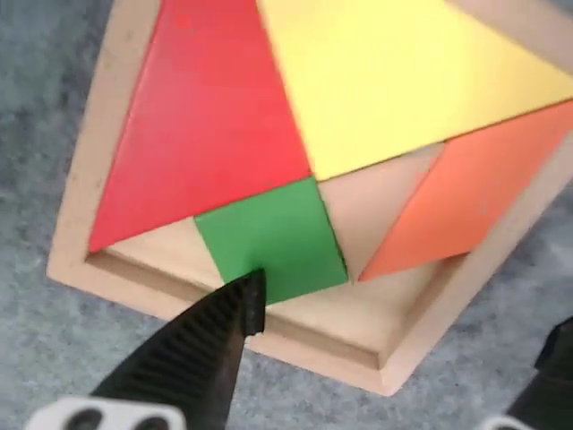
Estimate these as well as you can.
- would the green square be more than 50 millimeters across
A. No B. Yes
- A
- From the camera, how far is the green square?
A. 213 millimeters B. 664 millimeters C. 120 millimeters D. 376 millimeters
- C
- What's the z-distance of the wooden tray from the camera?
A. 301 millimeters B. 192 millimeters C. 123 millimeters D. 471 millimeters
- C
